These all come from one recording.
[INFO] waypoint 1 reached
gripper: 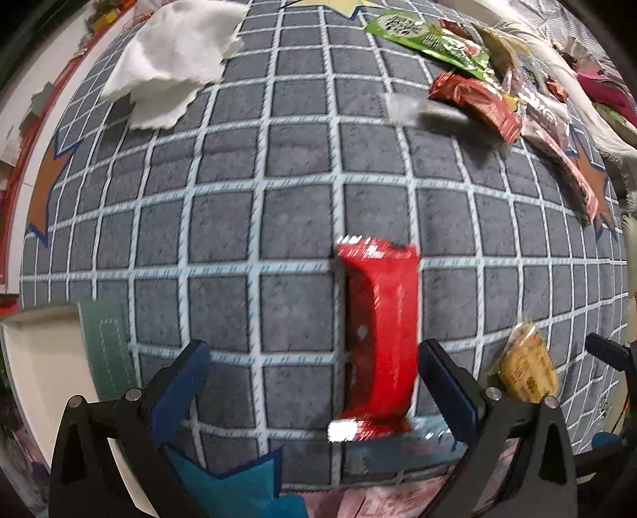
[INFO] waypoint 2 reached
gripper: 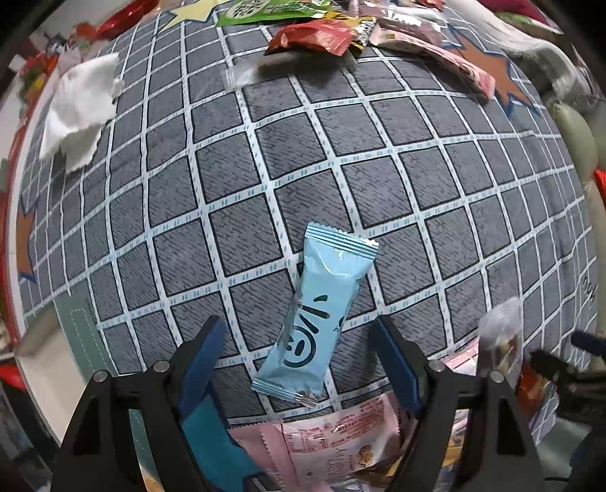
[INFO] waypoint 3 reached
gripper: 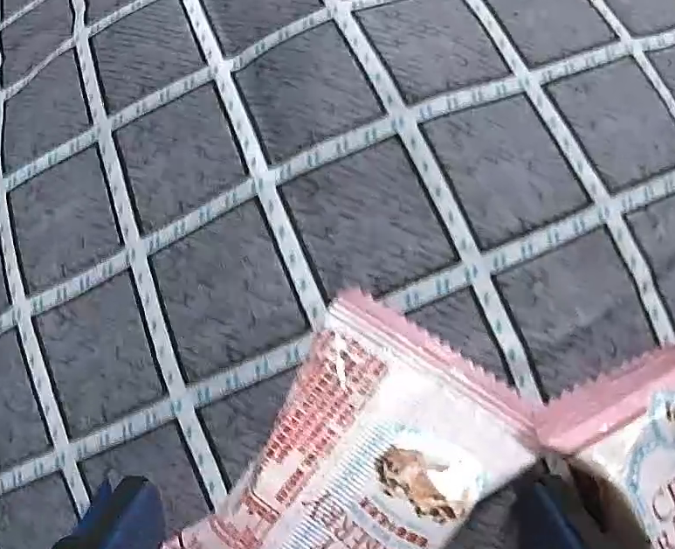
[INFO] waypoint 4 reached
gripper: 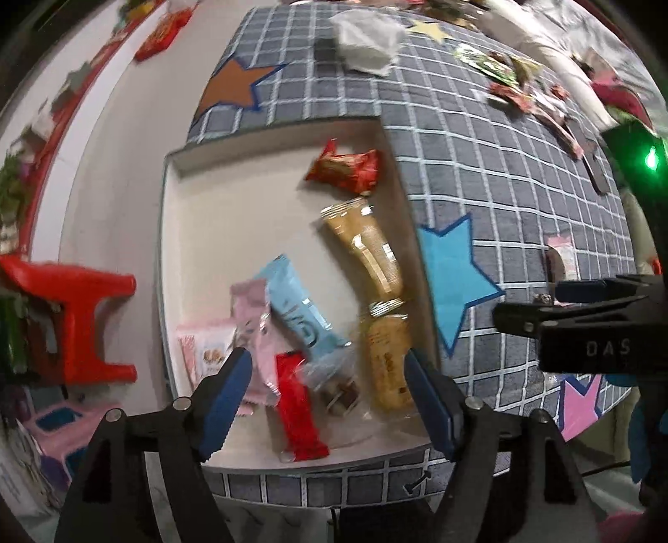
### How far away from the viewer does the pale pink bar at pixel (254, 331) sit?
18.3 centimeters.

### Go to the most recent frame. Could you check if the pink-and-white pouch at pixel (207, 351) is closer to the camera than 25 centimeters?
Yes.

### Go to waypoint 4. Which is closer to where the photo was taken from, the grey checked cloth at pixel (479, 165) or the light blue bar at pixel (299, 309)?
The light blue bar.

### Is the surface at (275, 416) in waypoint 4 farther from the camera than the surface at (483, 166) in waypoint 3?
Yes.

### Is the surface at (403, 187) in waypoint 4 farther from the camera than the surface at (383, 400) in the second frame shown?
Yes.

